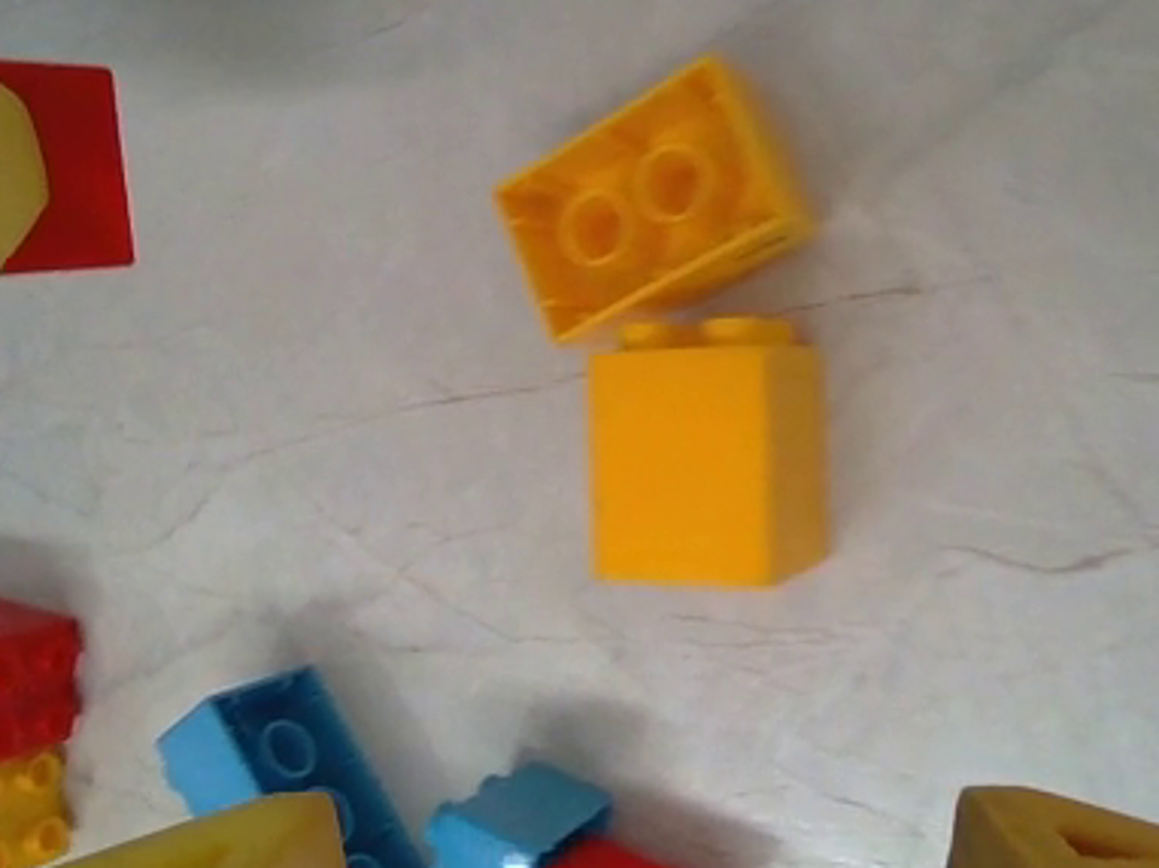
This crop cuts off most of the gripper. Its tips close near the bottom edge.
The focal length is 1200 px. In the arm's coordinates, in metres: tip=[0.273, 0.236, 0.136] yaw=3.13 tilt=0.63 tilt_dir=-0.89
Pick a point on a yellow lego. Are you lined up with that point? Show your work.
Yellow lego: pixel (675, 198)
Going straight down, the gripper lands at: (945, 618)
Gap right in the picture ≈ -0.040 m
Gap up in the picture ≈ 0.073 m
Picture right, in the arm's axes = (cos(yaw), sin(yaw)) = (cos(3.13), sin(3.13)) = (-1.000, 0.012)
Picture up, in the arm's axes = (-sin(yaw), cos(yaw)) = (-0.012, -1.000)
Move = gap right · picture right + gap up · picture up = -0.040 · (-1.000, 0.012) + 0.073 · (-0.012, -1.000) = (0.039, -0.073) m
Goal = tip + move = (0.273, 0.236) + (0.039, -0.073) = (0.312, 0.163) m
Distance to move = √(0.039² + (-0.073)²) = 0.083 m
Lined up (within 0.02 m)? 0.083 ≥ 0.02, so no
